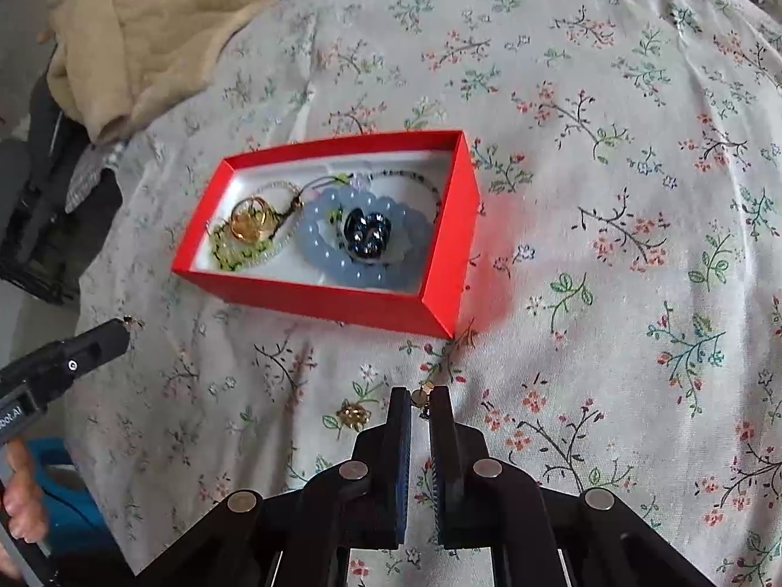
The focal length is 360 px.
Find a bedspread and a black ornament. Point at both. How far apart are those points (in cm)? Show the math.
Bedspread: at (682, 305), depth ≈ 14.9 cm
Black ornament: at (365, 231), depth ≈ 17.2 cm
Offset across the image ≈ 16.3 cm
Depth offset = 17.2 - 14.9 = 2.3 cm
Distance = √(offset across the image² + depth offset²) = √(16.3² + 2.3²) = 16.5 cm
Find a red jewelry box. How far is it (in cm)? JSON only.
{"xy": [430, 310], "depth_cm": 14.7}
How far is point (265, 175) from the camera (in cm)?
22.2
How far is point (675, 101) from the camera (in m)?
0.176
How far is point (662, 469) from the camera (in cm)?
12.8
